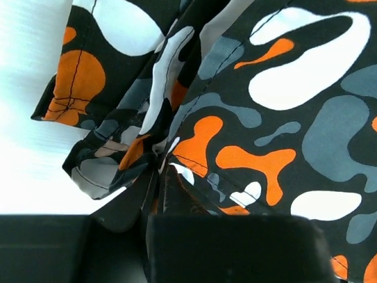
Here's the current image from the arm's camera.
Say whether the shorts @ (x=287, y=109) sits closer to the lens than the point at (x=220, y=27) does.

Nope

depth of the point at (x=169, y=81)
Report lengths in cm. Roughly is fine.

The point at (x=169, y=81) sits about 13 cm away.

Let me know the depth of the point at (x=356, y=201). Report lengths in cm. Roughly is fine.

About 19 cm.

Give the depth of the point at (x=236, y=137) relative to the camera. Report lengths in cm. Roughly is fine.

The point at (x=236, y=137) sits about 16 cm away.

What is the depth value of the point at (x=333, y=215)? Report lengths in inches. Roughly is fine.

It's 8 in away.

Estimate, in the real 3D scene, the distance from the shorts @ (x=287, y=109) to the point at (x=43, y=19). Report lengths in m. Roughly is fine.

I'd say 0.12 m.

